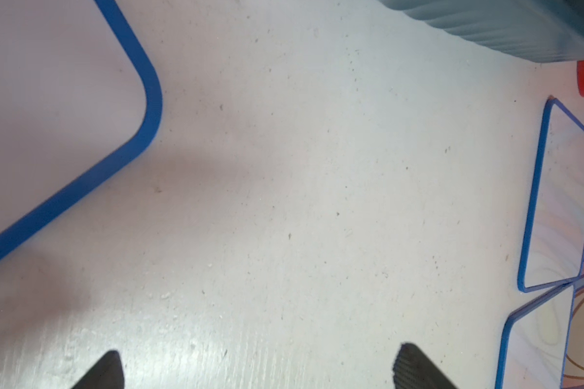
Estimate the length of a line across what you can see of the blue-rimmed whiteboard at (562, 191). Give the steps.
Physical span ≈ 21.2 cm
Endpoints: (547, 287), (574, 117)
Apparent span = √((574 - 547)² + (287 - 117)²) = 172 px
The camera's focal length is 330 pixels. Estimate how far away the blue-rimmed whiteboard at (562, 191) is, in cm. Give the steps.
Distance from the camera = focal length × physical span / apparent span = 330 × 21.2 / 172 = 40.7 cm
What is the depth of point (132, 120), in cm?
11.2
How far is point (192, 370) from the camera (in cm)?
13.5
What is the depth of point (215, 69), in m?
0.128
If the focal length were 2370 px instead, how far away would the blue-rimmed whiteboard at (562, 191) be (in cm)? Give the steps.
Distance from the camera = focal length × physical span / apparent span = 2370 × 21.2 / 172 = 292.1 cm
